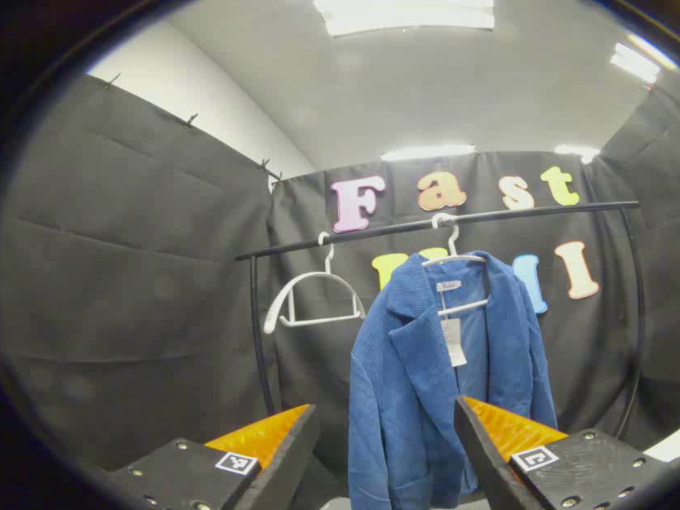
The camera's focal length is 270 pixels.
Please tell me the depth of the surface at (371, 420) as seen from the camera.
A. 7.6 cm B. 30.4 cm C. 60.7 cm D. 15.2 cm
B
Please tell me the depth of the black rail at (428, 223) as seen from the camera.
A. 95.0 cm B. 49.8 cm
B
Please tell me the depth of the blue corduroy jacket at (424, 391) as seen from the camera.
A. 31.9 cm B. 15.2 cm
A
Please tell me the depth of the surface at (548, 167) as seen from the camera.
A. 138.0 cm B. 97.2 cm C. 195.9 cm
B
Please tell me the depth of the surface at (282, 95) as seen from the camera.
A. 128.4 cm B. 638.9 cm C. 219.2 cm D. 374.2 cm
C
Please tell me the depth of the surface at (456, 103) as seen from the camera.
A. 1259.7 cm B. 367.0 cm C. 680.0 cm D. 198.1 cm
D
